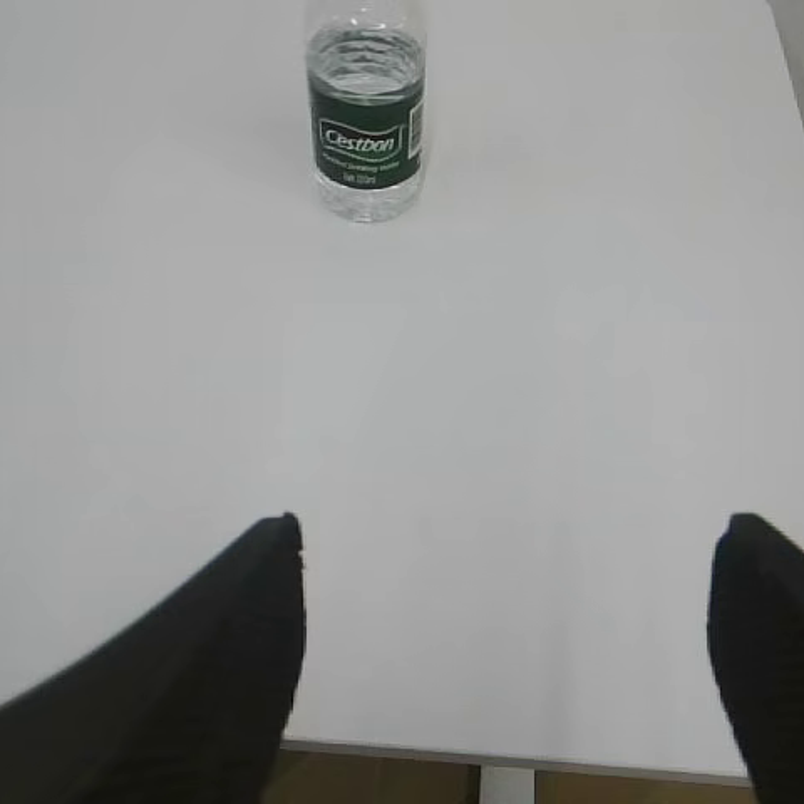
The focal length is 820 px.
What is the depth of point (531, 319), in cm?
44.5
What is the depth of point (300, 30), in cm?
57.8
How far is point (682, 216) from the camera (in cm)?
51.1
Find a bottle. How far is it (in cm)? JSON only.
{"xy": [365, 123], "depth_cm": 41.7}
